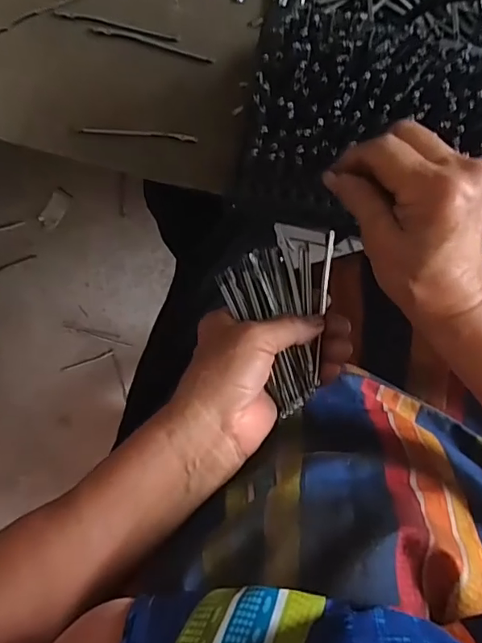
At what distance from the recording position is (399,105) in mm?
329

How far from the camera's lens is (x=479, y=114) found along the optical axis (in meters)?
0.334

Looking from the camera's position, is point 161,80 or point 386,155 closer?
point 386,155

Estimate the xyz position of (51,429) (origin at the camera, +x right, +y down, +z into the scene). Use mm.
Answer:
(-357, 204, 957)

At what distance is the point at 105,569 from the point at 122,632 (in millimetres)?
81

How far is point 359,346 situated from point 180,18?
34.6cm

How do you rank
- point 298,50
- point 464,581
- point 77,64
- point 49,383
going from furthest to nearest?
point 49,383, point 77,64, point 298,50, point 464,581

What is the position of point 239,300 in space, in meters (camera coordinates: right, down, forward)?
(-0.001, -0.014, 0.338)

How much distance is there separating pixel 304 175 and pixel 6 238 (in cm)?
77.5

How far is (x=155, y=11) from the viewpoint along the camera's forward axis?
0.440m

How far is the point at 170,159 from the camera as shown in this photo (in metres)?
0.449

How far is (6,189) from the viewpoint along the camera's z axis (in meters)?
0.931

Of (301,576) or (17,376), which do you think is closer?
(301,576)

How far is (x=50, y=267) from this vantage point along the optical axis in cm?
93.9

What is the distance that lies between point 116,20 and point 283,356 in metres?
0.327

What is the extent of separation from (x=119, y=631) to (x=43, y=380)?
81.5cm

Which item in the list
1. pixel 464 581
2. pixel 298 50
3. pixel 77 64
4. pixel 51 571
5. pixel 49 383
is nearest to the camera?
pixel 464 581

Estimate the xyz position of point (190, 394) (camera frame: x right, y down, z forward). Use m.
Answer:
(-0.030, 0.043, 0.300)

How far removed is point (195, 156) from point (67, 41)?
14.3 centimetres

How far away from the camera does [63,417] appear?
95.7 cm

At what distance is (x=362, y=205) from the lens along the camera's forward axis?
29.3 centimetres

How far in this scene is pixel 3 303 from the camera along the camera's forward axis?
3.112 ft

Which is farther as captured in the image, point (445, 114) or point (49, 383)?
point (49, 383)
